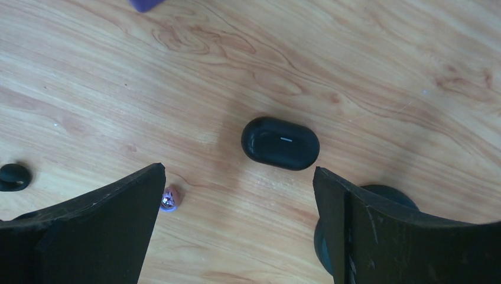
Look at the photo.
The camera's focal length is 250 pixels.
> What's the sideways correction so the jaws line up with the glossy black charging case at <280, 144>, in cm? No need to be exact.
right 3
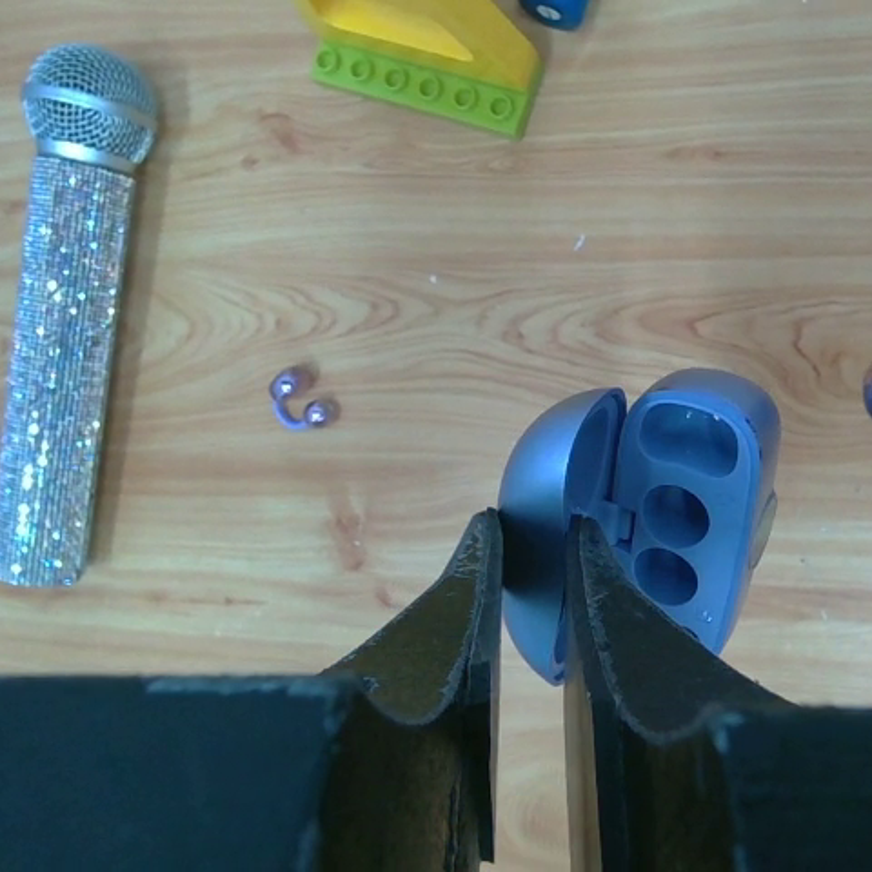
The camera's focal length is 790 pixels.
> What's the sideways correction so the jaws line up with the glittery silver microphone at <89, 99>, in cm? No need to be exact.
left 18
